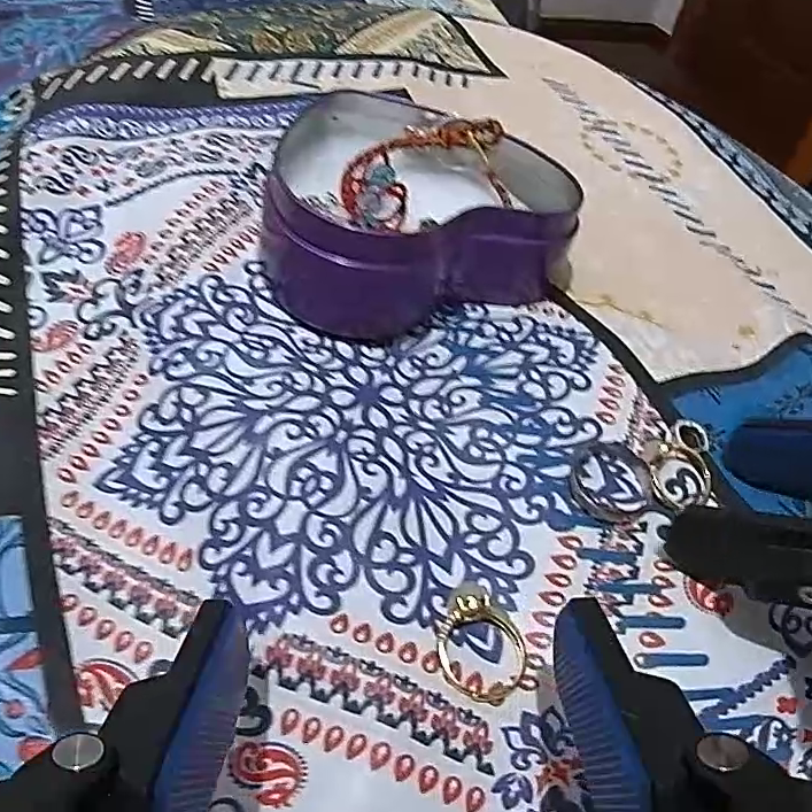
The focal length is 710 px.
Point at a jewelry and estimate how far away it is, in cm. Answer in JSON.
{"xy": [473, 608], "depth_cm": 15.1}
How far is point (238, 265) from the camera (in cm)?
20.5
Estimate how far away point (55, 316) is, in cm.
19.5
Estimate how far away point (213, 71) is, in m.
0.271
